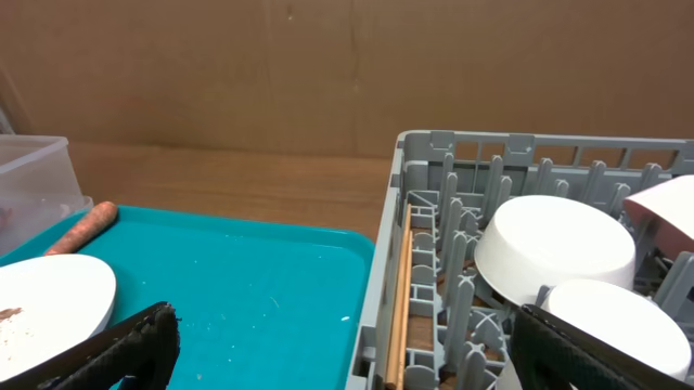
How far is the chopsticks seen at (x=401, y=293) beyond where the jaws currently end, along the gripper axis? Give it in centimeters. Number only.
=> 15.5
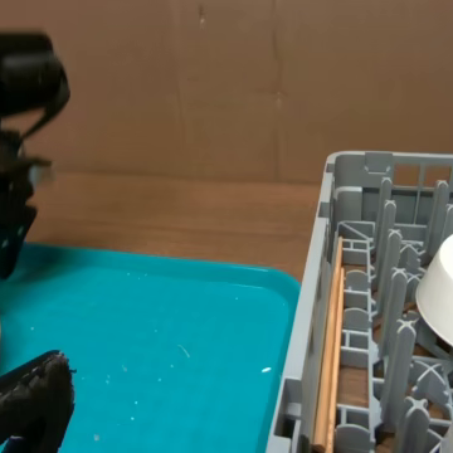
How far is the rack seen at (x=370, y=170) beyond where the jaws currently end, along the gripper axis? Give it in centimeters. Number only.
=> 36.1
